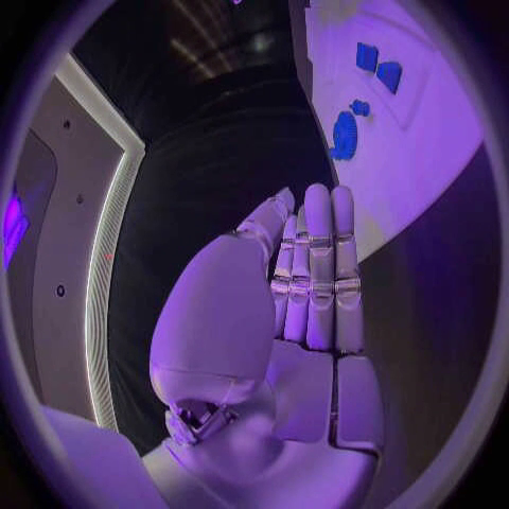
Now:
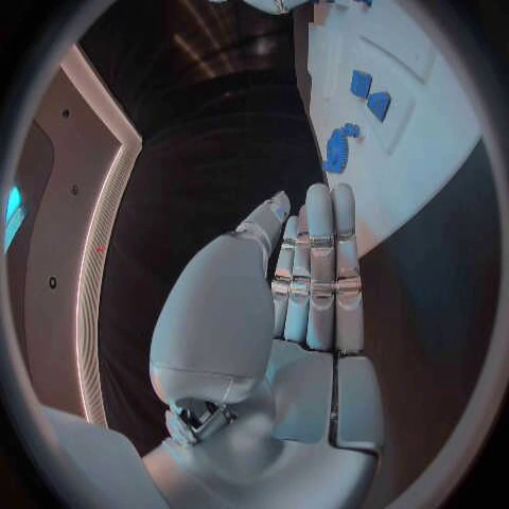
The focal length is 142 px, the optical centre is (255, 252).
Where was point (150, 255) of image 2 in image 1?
[156, 259]
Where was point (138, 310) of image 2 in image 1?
[146, 314]
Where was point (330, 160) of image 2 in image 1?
[338, 146]
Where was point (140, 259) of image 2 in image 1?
[146, 263]
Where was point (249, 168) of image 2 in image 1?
[253, 165]
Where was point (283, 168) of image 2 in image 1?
[288, 162]
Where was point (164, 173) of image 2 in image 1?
[168, 176]
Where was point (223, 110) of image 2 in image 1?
[224, 110]
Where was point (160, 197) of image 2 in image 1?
[164, 201]
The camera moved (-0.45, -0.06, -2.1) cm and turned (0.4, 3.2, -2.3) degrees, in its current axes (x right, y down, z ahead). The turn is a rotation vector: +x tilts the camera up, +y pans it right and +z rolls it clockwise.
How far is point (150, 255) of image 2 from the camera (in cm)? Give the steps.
Same point in image 1: (156, 259)
Lens distortion: too large to triangulate
Depth by eye: about 77.3 cm
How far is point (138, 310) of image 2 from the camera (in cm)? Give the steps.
Same point in image 1: (146, 314)
Lens distortion: too large to triangulate
Depth by eye: about 70.5 cm
